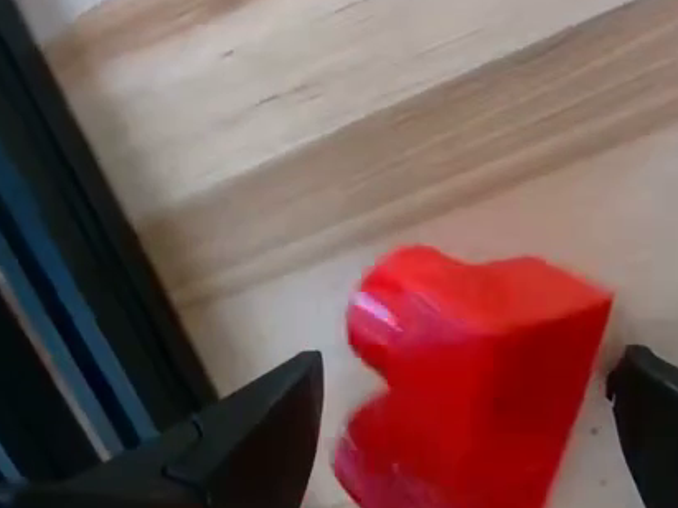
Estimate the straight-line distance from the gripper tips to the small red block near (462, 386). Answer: About 26mm straight-line.
